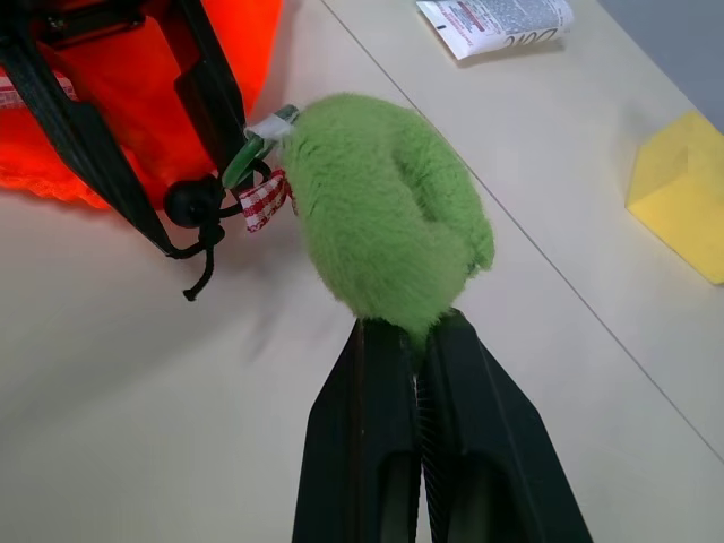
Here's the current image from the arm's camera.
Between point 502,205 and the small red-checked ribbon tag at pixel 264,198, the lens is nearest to the small red-checked ribbon tag at pixel 264,198.
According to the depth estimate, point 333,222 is 8 cm from the camera.
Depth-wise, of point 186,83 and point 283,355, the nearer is point 186,83.
